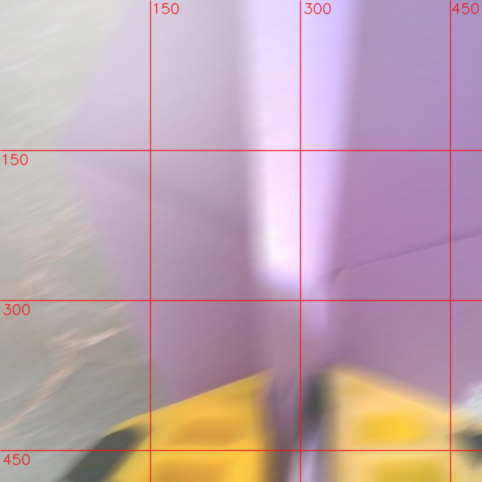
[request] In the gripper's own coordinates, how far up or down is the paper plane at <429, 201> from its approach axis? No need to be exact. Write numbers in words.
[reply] Four centimetres up.
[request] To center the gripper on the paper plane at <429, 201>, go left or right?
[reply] Right.
